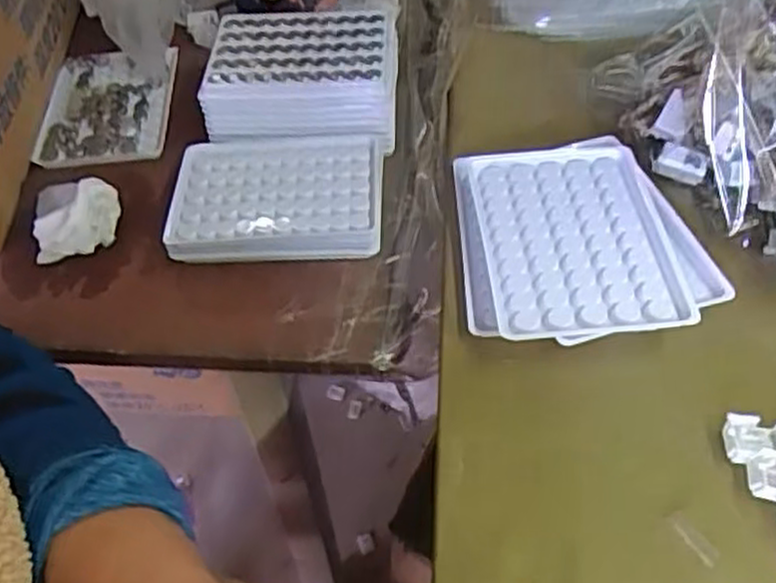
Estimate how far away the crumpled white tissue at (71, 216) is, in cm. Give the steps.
Edges: (34, 221), (118, 221)
Real size ≈ 5.4 cm
Size in the image = 118 − 34 = 84 px
Focal length ≈ 780 px
Distance from the camera = focal length × real size ÷ size in the image = 780 × 5.4 ÷ 84 = 50.1 cm
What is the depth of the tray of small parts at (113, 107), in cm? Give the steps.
Edges: (31, 161), (177, 47)
Real size ≈ 13.8 cm
Size in the image = √((177 − 31)² + (161 − 47)²) = 185 px
Distance from the camera = focal length × real size ÷ size in the image = 780 × 13.8 ÷ 185 = 58.2 cm
